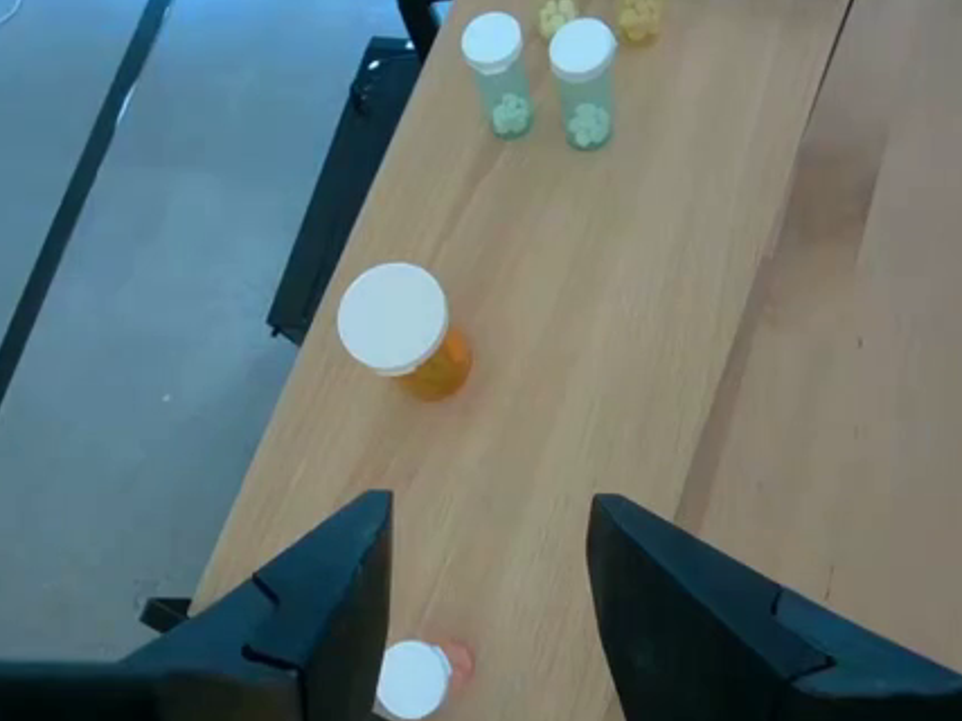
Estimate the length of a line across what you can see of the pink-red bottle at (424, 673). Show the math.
Real span: about 2.6 cm
Endpoints: (424, 641), (424, 717)
Apparent span = 717 - 641 = 76 px
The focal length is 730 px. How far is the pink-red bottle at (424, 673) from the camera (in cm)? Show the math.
Distance from the camera = focal length * real span / apparent span = 730 * 2.6 / 76 = 25.0 cm
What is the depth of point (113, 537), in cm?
137.6
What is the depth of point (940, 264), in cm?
44.4
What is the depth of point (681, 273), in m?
0.33
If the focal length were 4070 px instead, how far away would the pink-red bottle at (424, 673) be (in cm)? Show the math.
Distance from the camera = focal length * real span / apparent span = 4070 * 2.6 / 76 = 139.2 cm
